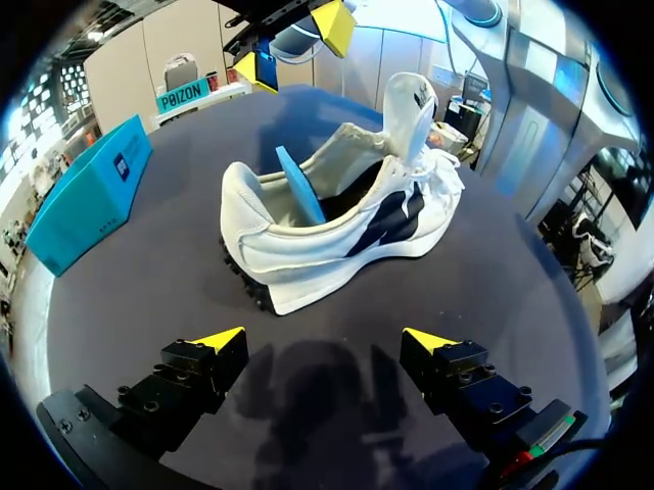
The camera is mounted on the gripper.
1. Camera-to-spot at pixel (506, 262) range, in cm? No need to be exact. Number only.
22
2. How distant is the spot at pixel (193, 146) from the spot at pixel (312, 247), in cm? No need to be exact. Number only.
48
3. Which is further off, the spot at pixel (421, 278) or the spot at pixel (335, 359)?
spot at pixel (421, 278)
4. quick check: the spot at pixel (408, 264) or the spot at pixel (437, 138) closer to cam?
spot at pixel (408, 264)
